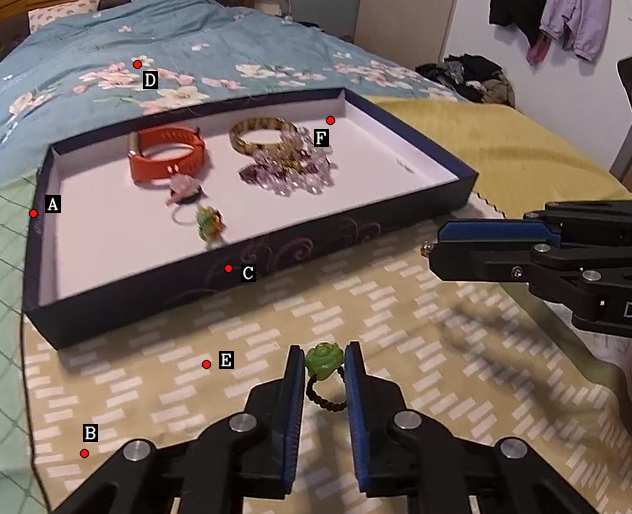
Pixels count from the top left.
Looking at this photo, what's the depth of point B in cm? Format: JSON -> {"estimate_cm": 10}
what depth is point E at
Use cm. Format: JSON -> {"estimate_cm": 15}
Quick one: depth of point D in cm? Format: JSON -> {"estimate_cm": 67}
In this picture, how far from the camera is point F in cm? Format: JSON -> {"estimate_cm": 34}
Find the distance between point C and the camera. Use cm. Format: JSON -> {"estimate_cm": 17}
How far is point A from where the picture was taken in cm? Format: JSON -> {"estimate_cm": 16}
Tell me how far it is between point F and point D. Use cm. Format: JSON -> {"estimate_cm": 64}
